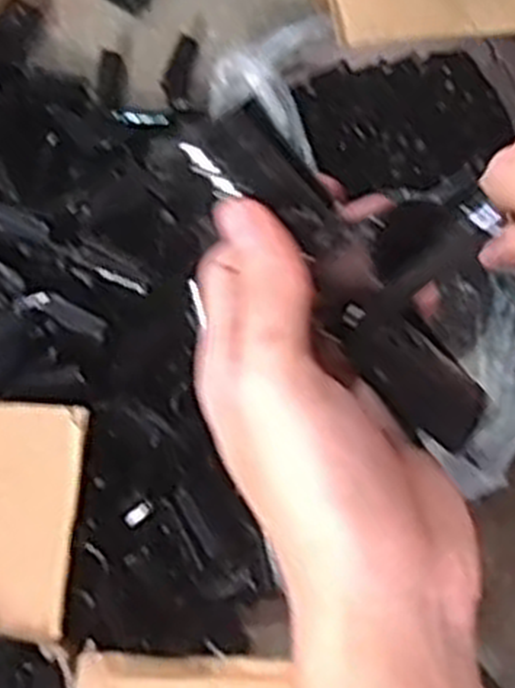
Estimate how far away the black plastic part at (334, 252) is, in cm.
32.7
